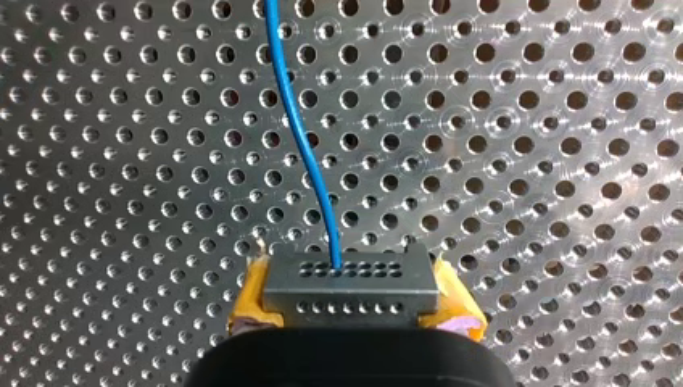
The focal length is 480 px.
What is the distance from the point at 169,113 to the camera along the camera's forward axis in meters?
0.249

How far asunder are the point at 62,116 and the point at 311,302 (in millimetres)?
218

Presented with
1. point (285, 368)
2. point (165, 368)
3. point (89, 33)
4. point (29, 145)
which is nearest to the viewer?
point (285, 368)

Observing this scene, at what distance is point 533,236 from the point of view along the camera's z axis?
235 mm

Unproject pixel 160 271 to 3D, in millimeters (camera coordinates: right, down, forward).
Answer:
(-106, 37, 280)

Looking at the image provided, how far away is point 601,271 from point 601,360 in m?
0.051

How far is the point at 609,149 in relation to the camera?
219 mm

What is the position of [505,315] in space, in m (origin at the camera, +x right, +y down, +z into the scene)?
(0.083, 0.056, 0.251)

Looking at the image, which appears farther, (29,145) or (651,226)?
(29,145)

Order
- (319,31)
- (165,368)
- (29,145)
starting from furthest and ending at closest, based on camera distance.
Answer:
(165,368), (29,145), (319,31)

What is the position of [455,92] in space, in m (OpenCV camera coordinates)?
(0.051, -0.052, 0.221)

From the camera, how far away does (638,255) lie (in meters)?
0.230

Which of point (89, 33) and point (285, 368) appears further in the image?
point (89, 33)

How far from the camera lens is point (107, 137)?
259mm

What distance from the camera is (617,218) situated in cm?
22.6

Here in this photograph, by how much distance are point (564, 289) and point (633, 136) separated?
0.259 feet

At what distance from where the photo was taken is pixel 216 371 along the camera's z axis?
79 millimetres

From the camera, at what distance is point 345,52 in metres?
0.227

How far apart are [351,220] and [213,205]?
0.075 metres

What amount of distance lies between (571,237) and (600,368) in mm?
75

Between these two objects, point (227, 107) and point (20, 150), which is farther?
point (20, 150)

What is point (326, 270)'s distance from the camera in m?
0.117

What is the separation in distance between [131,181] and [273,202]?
80 millimetres
